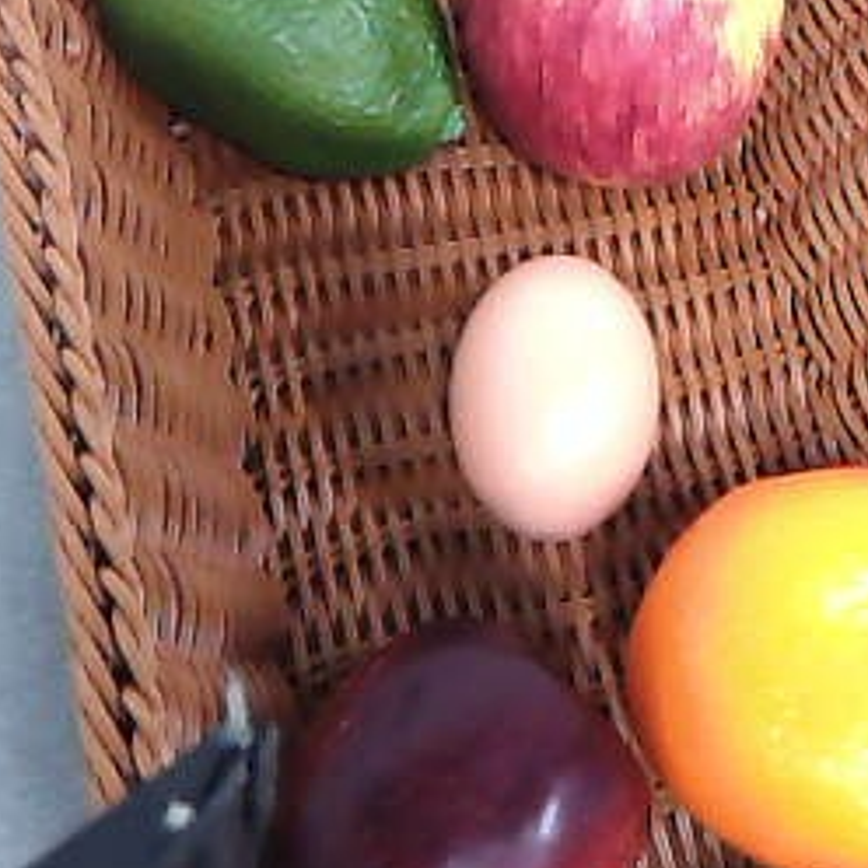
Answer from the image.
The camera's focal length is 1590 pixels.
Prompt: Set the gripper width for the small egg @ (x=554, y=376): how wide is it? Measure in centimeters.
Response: 4.2 cm

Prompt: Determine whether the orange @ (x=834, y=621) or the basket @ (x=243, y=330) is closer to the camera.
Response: The orange

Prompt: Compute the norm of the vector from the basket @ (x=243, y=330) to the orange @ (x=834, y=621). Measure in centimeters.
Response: 15.2 cm

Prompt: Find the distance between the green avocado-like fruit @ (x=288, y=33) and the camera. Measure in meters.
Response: 0.328 m

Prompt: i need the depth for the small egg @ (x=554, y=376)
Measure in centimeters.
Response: 31.5 cm

